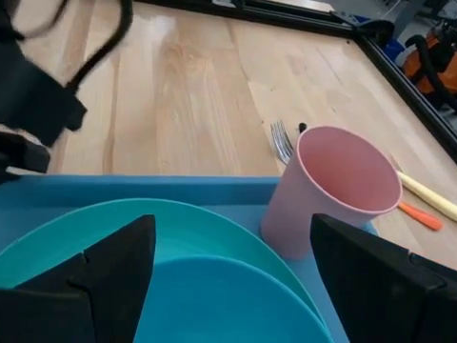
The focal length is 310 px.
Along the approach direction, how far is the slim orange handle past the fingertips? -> 8.9 inches in the pointing direction.
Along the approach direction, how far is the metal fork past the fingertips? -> 11.0 inches in the pointing direction.
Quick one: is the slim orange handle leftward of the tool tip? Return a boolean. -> False
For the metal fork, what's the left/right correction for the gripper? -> That's 3.5 inches to the right.
